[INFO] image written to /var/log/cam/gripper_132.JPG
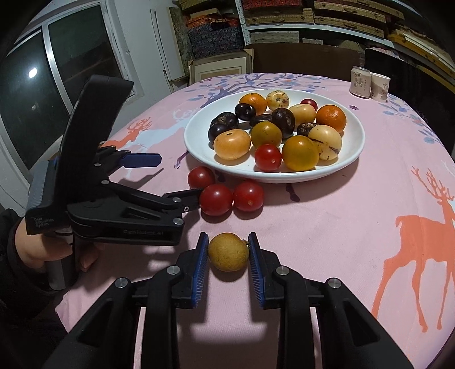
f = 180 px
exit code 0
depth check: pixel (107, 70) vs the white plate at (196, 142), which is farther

pixel (107, 70)

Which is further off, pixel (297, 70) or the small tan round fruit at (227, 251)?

pixel (297, 70)

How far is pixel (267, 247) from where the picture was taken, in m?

0.137 m

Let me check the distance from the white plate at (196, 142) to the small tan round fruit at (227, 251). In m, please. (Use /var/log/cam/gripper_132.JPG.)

0.165 m

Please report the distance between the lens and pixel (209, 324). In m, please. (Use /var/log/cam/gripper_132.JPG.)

0.101 m

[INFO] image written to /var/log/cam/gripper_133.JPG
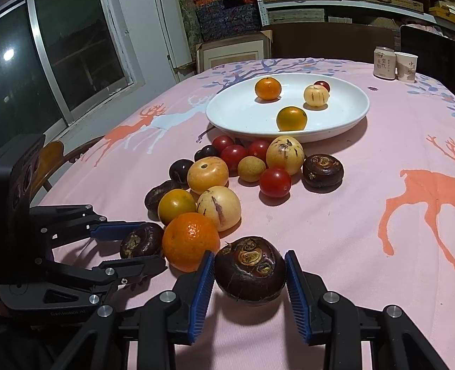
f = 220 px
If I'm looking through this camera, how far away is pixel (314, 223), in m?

0.169 m

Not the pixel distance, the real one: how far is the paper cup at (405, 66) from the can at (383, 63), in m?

0.071 m

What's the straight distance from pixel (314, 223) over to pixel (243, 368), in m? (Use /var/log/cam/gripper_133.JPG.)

0.126 m

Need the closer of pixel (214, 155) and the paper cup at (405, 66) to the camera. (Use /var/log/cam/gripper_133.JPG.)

pixel (214, 155)

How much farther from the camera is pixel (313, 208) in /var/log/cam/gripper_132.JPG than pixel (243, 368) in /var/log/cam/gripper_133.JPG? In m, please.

0.056 m

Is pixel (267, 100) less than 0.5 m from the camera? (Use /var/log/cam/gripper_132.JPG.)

yes

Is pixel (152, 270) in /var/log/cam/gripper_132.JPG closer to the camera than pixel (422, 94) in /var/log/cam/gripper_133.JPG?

yes

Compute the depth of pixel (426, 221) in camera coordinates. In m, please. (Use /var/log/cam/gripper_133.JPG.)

0.130 m

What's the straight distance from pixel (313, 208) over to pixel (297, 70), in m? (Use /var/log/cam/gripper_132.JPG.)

1.329 m

